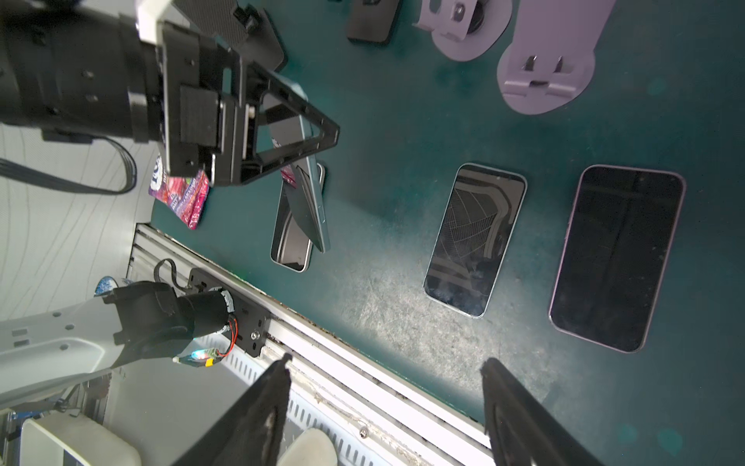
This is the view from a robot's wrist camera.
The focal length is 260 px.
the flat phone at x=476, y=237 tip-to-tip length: 147 mm
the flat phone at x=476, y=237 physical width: 70 mm
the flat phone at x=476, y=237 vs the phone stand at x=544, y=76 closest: the phone stand
